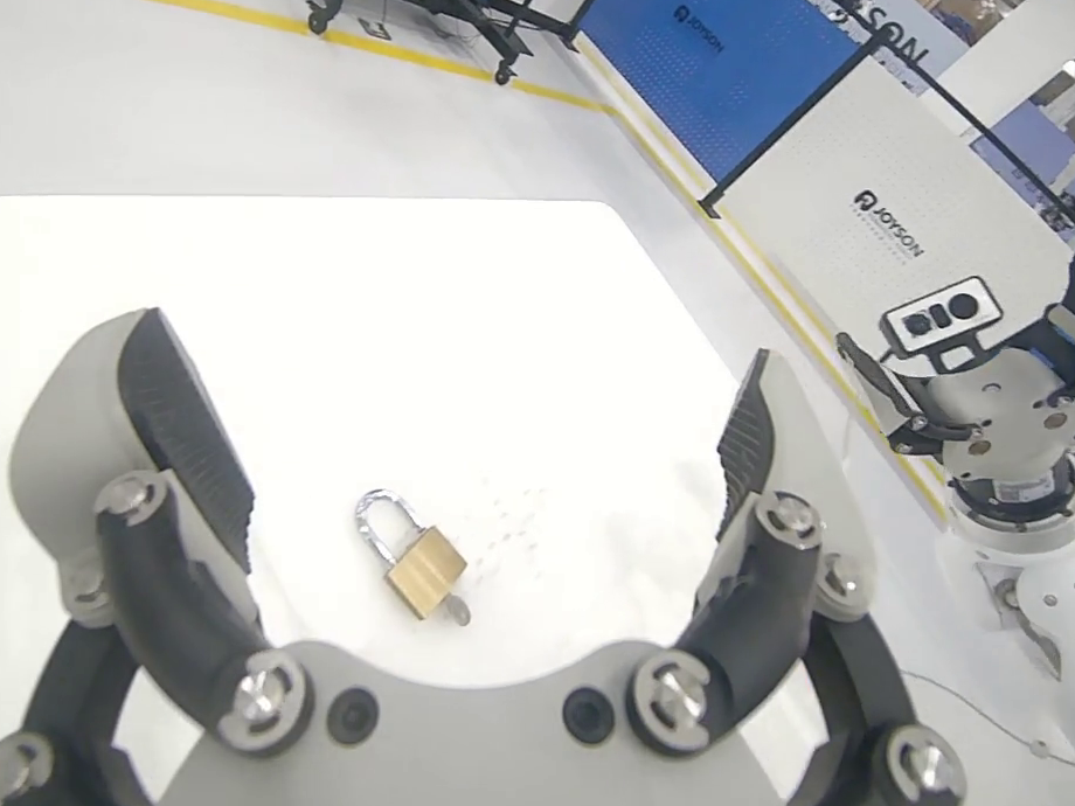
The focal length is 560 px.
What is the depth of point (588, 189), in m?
2.371
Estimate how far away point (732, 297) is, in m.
2.585
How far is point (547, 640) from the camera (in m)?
0.359
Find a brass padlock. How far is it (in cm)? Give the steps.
Pixel: (430, 563)
Opposite edges: (364, 497), (469, 622)
Span in the image = √((469 - 364)² + (622 - 497)²) = 163 px
True span ≈ 9.9 cm
Depth = focal length × true span / span in the image = 560 × 9.9 / 163 = 34.0 cm
